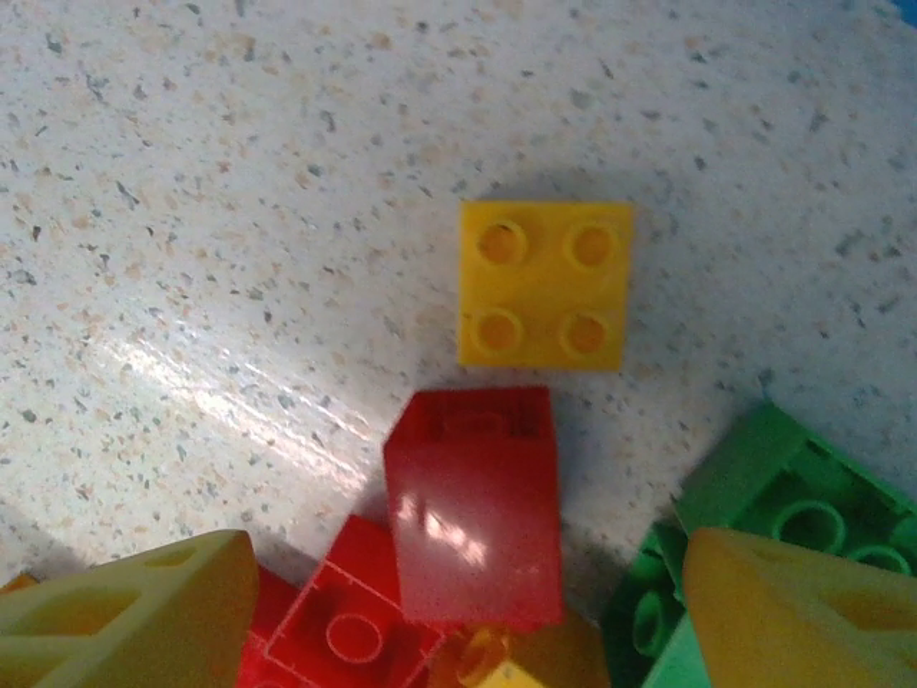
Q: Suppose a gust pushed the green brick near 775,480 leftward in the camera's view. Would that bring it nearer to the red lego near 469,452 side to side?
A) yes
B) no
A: A)
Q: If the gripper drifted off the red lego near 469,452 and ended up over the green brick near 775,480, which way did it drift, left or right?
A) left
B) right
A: B)
